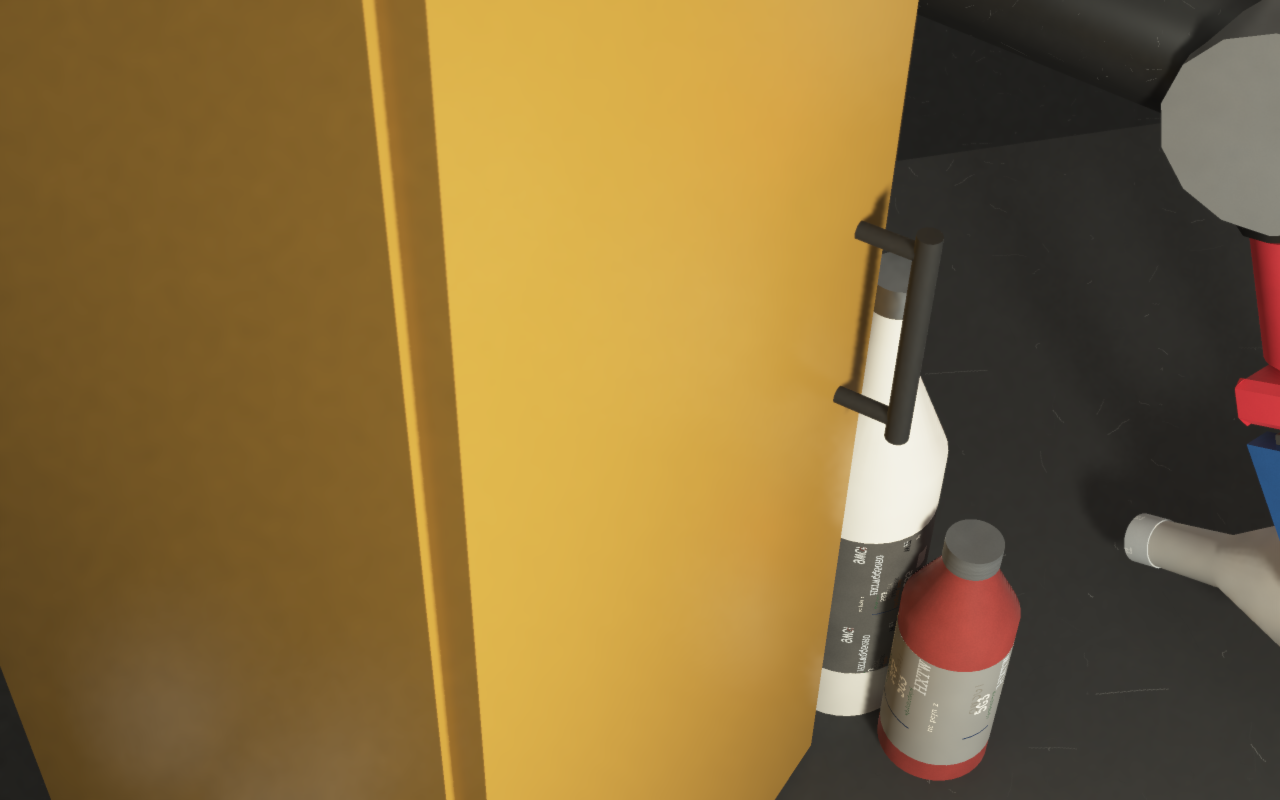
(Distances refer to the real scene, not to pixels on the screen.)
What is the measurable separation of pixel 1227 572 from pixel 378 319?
2.260 ft

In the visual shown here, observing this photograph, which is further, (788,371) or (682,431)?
(788,371)

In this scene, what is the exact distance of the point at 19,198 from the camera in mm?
523

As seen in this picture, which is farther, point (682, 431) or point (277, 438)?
point (682, 431)

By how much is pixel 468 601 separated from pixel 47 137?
0.584 feet

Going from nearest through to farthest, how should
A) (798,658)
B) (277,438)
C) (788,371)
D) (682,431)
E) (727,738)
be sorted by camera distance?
(277,438) < (682,431) < (788,371) < (727,738) < (798,658)

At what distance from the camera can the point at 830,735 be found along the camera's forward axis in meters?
1.017

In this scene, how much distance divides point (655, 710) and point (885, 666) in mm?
304

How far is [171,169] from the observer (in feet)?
1.548

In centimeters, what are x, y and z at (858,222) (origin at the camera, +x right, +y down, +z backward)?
(8.7, -7.1, -71.3)

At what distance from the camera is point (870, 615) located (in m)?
0.964

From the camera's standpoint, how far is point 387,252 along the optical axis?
443 mm

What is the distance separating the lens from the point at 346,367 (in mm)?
484

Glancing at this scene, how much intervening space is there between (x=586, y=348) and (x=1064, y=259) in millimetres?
863

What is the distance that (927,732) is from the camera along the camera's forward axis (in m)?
0.968

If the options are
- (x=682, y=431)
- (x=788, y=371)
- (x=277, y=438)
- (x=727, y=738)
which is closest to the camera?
(x=277, y=438)

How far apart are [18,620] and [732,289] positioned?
329mm

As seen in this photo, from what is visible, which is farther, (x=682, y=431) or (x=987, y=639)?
(x=987, y=639)

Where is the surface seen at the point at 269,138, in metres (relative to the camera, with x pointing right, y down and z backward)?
(-0.091, -0.064, -0.441)

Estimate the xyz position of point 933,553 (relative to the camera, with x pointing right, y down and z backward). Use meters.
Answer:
(0.183, 0.096, -1.116)

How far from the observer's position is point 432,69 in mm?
400

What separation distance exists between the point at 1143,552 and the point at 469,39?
0.763m

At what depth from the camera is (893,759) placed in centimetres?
100.3
